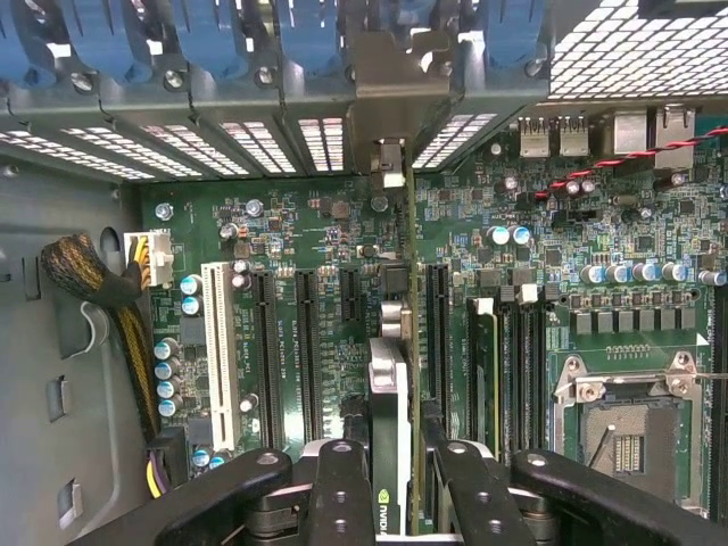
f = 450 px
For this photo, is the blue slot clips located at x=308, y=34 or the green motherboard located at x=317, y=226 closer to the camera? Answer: The blue slot clips sits closer.
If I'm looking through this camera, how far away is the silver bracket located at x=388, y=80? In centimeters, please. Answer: The depth is 10.0 centimeters.
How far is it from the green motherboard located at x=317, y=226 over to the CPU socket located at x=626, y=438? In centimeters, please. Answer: Approximately 18.6 centimeters.
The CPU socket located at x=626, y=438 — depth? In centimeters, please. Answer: I'd estimate 22.2 centimeters.
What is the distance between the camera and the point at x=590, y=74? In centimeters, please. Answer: Maybe 14.9 centimeters.
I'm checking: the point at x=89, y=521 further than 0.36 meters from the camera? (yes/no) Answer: no
